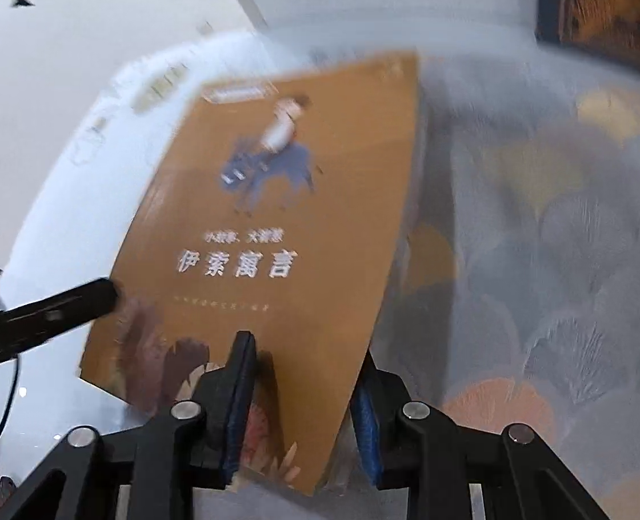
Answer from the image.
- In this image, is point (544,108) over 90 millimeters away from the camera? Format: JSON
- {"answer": true}
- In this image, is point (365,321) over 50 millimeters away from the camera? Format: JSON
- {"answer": true}
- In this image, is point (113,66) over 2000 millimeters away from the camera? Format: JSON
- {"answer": false}
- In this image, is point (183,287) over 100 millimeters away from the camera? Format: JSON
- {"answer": true}
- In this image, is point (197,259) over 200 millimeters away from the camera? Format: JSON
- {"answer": false}
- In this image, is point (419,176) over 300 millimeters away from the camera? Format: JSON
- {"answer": false}
